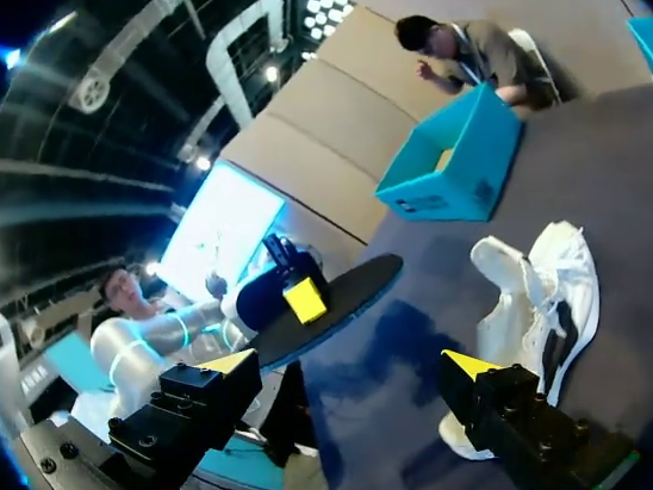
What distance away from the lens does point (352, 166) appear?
82.62 inches

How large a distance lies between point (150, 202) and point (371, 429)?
19.866 ft

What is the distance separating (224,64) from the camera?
386.3 centimetres

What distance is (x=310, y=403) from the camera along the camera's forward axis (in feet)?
2.14

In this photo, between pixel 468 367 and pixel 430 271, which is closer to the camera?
pixel 468 367

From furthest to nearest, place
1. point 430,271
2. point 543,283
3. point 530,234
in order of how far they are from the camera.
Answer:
point 430,271, point 530,234, point 543,283

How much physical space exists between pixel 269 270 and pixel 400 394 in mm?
320

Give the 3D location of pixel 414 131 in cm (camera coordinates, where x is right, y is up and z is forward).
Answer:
(27.9, 37.9, 73.4)

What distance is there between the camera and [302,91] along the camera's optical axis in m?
2.03

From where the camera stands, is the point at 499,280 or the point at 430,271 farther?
the point at 430,271

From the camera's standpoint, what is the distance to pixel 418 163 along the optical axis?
741 mm

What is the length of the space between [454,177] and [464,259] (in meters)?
0.16

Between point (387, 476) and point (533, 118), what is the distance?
31.35 inches

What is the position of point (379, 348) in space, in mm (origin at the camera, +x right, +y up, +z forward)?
(117, -233, 522)

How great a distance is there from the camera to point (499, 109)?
0.41m

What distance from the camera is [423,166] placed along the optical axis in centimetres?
74.5

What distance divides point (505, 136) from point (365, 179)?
1.73 meters

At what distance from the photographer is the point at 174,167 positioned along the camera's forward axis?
482.5cm

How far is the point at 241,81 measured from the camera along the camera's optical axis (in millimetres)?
4659

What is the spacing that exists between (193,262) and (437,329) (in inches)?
72.01

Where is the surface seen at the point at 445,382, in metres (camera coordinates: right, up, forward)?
(0.048, -0.056, 0.084)

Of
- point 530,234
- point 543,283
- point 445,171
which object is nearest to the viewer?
point 543,283

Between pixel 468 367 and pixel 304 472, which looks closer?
pixel 468 367
